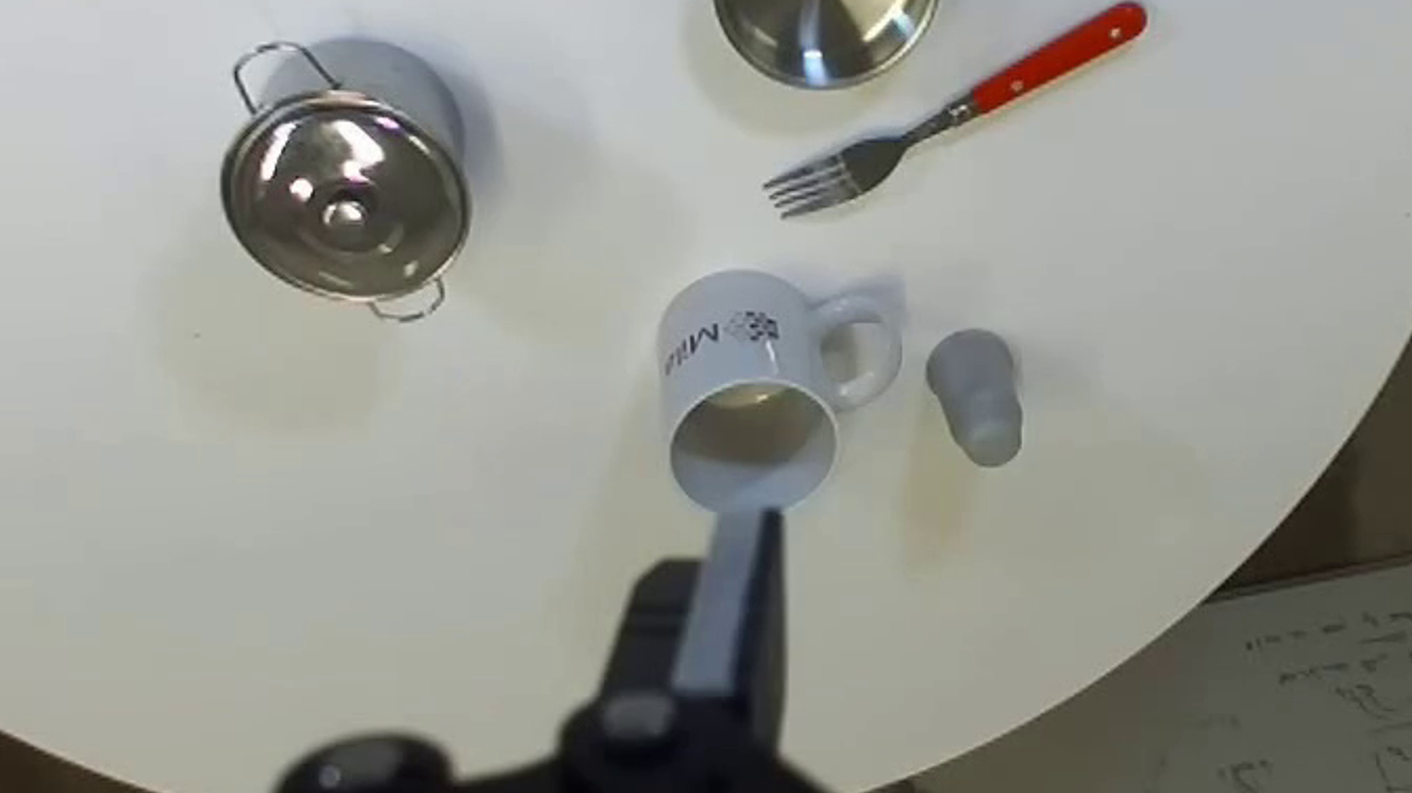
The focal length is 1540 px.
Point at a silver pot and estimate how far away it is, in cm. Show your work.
Location: (343, 181)
Edges: (333, 297), (364, 41)
Apparent size = √((364 - 333)² + (297 - 41)²) = 258 px
Actual size ≈ 11.1 cm
Depth = focal length × actual size / apparent size = 1540 × 11.1 / 258 = 66.3 cm
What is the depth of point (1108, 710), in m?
1.70
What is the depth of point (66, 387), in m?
0.72
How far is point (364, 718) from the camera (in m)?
0.86
